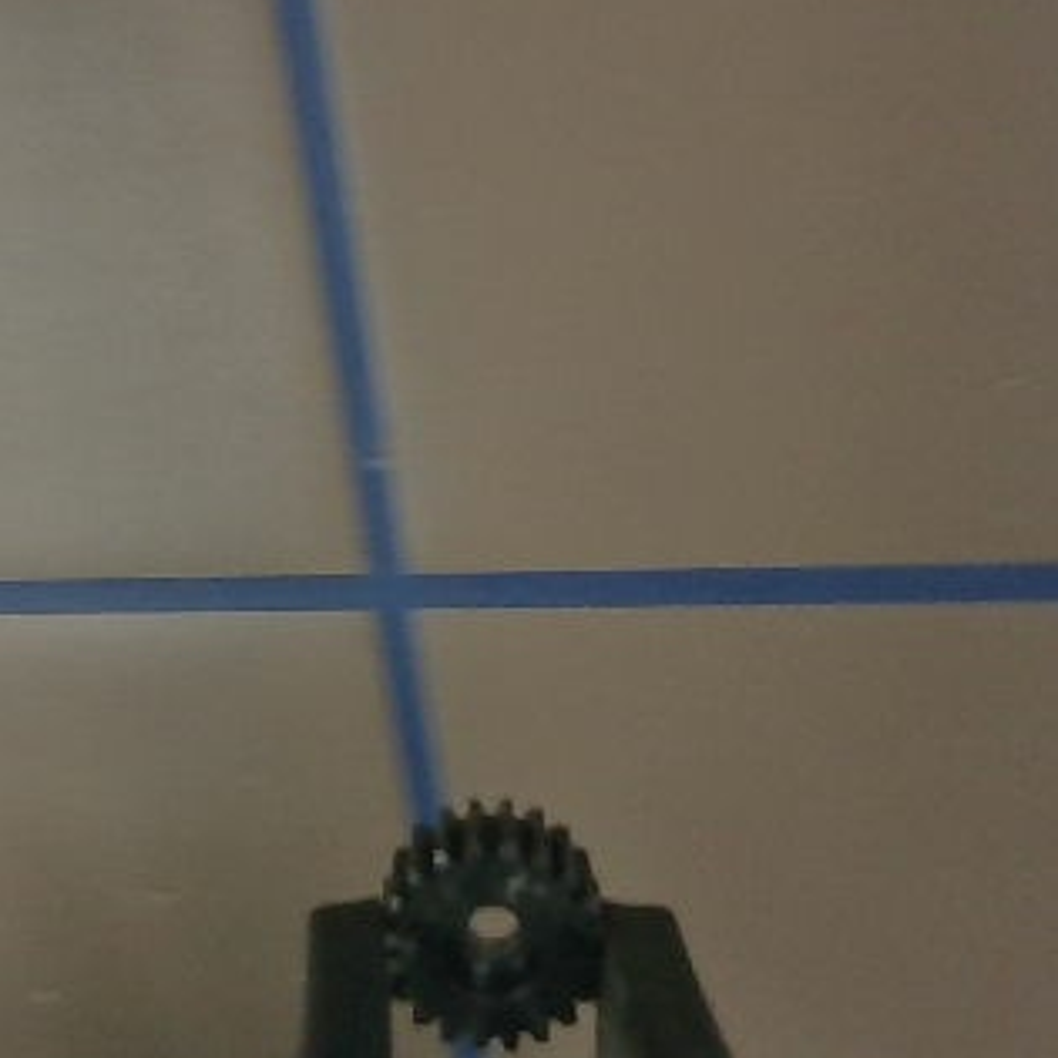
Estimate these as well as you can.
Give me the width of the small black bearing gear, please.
0.8in
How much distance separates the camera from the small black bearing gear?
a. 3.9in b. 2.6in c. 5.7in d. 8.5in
c.
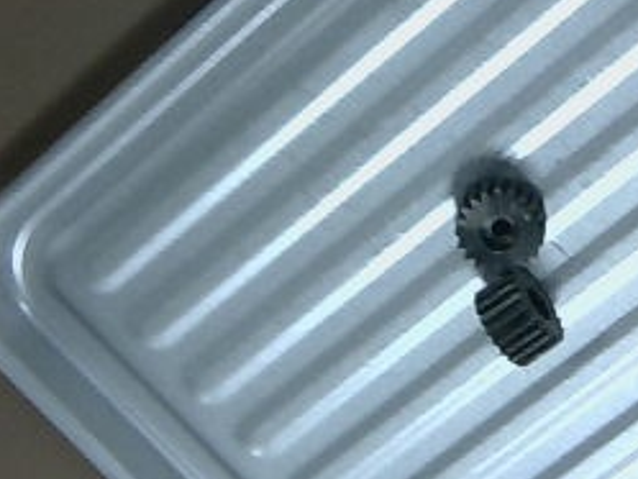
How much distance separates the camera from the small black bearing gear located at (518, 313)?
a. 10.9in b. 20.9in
a.
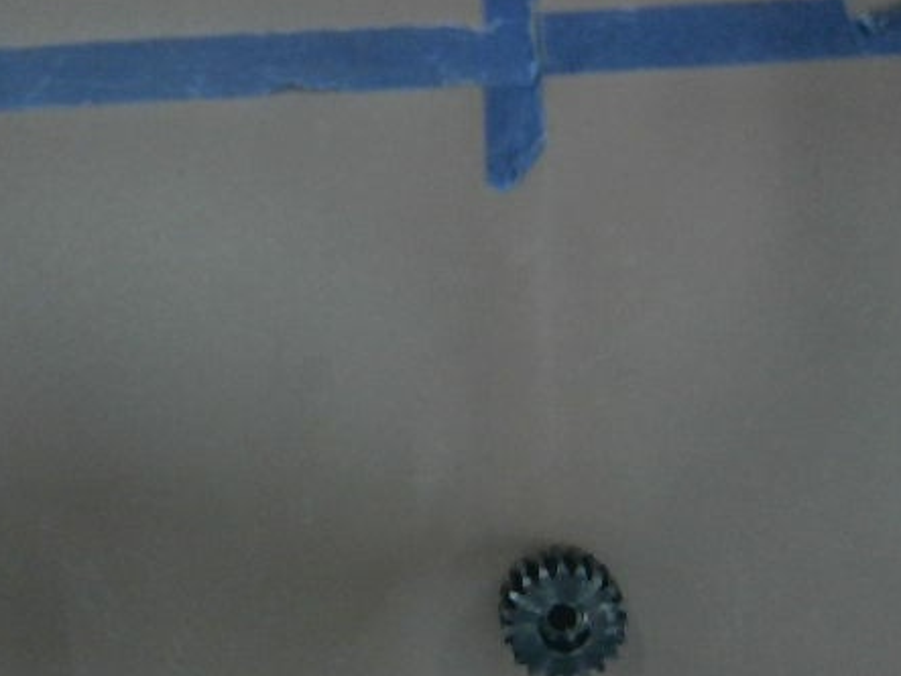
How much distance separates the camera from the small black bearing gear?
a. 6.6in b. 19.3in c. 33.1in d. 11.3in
a.
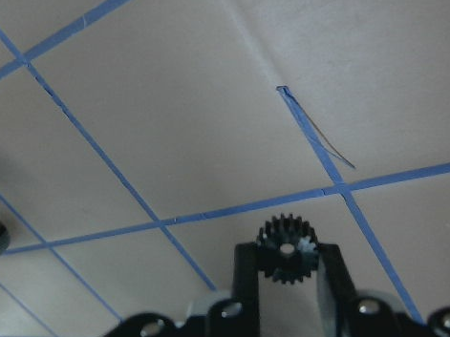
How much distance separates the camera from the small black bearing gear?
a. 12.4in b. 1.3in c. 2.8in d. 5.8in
d.
